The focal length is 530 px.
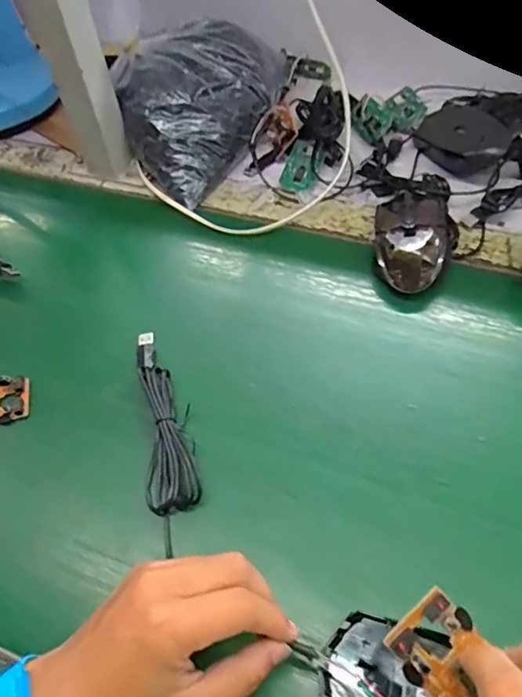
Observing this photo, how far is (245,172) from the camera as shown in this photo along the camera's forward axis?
22.51 inches

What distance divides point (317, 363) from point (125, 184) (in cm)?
31.1

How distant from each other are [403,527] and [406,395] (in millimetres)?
98

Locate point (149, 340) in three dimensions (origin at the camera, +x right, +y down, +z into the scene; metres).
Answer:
(-0.093, -0.007, 0.443)

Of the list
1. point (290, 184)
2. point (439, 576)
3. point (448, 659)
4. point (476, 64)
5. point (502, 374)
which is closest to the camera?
point (448, 659)

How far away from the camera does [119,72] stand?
587 mm

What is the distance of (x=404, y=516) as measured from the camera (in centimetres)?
35.6

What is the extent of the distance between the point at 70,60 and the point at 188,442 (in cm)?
36.9

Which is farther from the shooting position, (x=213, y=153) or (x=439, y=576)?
(x=213, y=153)

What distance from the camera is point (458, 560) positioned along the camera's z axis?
1.104 feet

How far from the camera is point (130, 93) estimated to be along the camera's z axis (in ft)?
1.825

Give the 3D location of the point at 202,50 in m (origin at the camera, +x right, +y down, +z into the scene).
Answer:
(-0.062, -0.315, 0.566)

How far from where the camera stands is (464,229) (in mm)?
499

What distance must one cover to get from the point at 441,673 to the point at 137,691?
0.138 metres

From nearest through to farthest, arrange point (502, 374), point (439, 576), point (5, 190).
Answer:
point (439, 576) → point (502, 374) → point (5, 190)

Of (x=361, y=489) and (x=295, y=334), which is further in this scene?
(x=295, y=334)

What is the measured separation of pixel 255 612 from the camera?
25.7 centimetres

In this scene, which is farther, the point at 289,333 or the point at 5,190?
the point at 5,190

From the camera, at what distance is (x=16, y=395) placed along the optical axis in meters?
0.427

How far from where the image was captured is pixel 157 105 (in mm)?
539

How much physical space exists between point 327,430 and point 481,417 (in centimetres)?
11.2

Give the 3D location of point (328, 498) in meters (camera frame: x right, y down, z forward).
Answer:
(0.047, 0.105, 0.376)

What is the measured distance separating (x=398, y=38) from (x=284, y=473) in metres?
0.588
